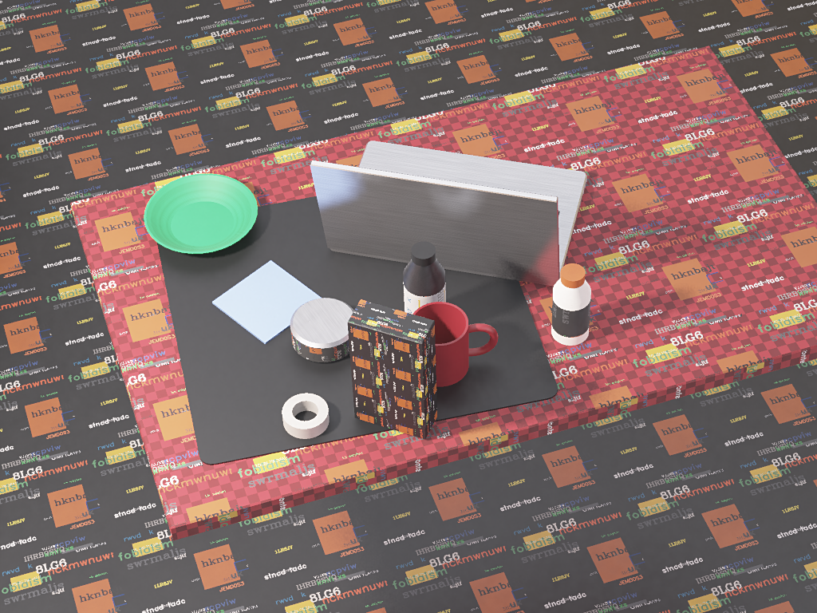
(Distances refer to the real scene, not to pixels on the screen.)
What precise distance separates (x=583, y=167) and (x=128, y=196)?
24.48 inches

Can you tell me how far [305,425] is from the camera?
2.346 m

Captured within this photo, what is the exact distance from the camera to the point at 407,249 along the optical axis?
2.518 m

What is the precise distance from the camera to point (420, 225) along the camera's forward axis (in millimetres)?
2460

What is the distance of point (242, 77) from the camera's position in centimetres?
393.1

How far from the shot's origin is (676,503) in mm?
3184

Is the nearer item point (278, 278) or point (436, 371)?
point (436, 371)

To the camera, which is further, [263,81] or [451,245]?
[263,81]

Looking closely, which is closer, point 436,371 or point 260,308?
point 436,371

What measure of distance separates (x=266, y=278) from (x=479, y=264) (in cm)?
27.8

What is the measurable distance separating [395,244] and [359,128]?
133.3cm

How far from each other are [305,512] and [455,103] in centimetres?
102.9

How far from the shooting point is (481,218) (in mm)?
2413

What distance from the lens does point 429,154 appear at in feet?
8.765

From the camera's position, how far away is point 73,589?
10.182ft

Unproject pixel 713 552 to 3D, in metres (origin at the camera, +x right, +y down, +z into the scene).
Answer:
(0.488, 0.394, 3.115)

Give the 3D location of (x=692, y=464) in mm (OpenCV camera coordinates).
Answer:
(472, 263, 3236)
